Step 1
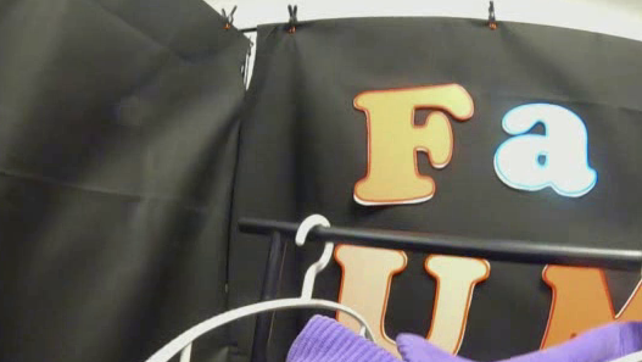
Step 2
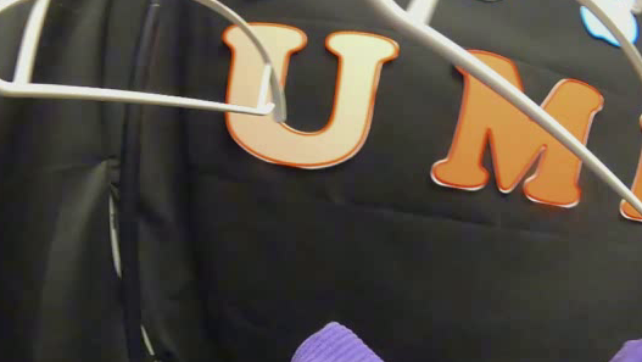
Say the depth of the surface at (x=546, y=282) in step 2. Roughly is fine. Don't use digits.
thirty inches
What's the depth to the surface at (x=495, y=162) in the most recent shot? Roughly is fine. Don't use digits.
twenty-eight inches
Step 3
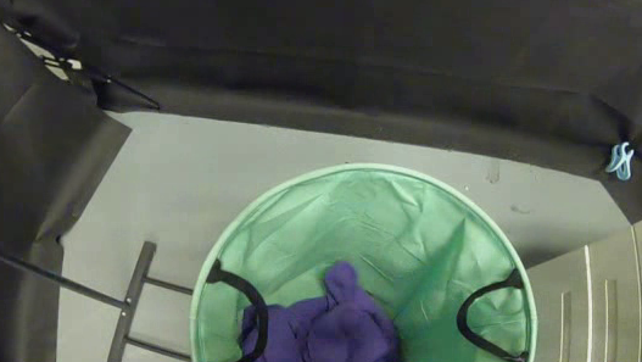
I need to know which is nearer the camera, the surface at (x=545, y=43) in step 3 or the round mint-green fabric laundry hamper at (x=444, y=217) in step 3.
the round mint-green fabric laundry hamper at (x=444, y=217) in step 3
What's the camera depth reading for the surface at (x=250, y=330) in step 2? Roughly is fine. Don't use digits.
thirty-four inches
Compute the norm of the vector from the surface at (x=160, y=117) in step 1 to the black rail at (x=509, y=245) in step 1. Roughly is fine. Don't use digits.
twenty-nine inches
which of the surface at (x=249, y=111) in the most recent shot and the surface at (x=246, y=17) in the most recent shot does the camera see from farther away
the surface at (x=249, y=111) in the most recent shot
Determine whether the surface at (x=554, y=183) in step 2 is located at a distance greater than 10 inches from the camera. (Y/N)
Y
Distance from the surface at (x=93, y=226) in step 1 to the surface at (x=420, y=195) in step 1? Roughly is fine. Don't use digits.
twenty-five inches
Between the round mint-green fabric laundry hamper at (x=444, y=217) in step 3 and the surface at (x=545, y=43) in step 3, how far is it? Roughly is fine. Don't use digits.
nineteen inches
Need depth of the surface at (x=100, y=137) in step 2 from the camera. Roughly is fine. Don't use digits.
twenty-eight inches
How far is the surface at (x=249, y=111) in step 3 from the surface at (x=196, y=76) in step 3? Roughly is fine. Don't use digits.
seven inches
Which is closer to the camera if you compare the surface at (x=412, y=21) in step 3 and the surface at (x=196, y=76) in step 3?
the surface at (x=412, y=21) in step 3
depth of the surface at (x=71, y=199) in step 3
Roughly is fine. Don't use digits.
thirty-two inches
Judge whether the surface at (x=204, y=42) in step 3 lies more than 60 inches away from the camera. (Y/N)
N
